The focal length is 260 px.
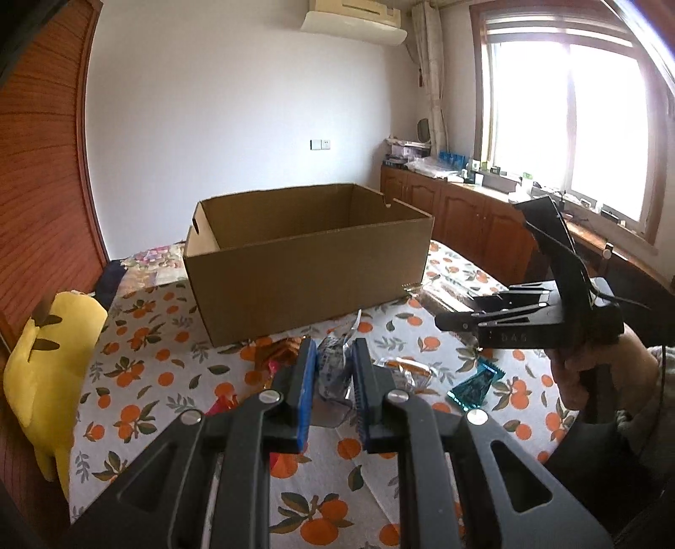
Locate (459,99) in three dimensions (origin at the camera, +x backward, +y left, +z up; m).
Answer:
(-1.536, -0.996, 1.450)

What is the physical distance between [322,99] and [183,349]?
208.9 centimetres

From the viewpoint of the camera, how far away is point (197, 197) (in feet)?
5.595

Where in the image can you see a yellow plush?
(46,380)

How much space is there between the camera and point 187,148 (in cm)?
149.0

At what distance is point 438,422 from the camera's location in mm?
65

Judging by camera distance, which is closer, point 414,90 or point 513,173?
point 513,173

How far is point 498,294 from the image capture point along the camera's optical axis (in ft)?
0.775

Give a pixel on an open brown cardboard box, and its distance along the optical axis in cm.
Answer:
(307, 262), 26.7 cm

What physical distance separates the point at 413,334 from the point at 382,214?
214mm

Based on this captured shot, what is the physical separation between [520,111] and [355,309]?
6.737ft

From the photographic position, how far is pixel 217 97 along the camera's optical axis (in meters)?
1.381

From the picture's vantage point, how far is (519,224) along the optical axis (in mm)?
1119

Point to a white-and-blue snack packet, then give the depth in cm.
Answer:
(333, 372), 10.6 cm

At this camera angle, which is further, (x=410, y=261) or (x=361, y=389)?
(x=410, y=261)

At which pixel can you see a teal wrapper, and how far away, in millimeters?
(474, 387), 220 millimeters

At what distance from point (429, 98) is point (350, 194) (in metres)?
1.917

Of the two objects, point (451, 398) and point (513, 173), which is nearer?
point (451, 398)

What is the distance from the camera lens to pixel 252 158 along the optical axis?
1.744m

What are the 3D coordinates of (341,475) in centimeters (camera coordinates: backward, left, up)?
(-16.3, -0.5, -15.5)

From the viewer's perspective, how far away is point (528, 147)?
4.230 feet
